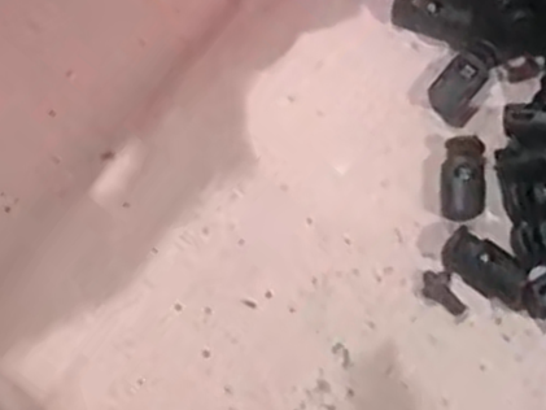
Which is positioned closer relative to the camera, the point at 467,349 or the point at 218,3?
the point at 467,349

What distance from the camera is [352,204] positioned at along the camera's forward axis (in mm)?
330

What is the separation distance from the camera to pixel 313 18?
0.349m

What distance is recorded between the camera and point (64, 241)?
12.56 inches

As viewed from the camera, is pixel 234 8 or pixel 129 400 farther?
pixel 234 8

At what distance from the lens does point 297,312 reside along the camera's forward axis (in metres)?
0.318

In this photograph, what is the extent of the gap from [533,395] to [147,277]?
0.129 m

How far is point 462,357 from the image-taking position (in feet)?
1.043

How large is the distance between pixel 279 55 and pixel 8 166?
0.336 feet

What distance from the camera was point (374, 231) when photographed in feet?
1.074

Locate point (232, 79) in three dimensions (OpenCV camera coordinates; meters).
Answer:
(-0.014, -0.044, 0.341)

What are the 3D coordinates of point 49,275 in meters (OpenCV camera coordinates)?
(-0.074, 0.023, 0.316)

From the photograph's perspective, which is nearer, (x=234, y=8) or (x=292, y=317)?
(x=292, y=317)

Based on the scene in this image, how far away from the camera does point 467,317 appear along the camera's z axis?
0.321m

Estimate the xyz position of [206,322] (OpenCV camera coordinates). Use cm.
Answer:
(-2.2, 3.8, 31.5)

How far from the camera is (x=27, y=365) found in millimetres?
310

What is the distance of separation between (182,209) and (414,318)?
0.084 m

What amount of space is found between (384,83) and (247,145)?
0.053m

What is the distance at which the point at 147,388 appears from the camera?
0.308 metres

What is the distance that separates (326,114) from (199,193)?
5.3 cm

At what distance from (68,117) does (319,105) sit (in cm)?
8.8
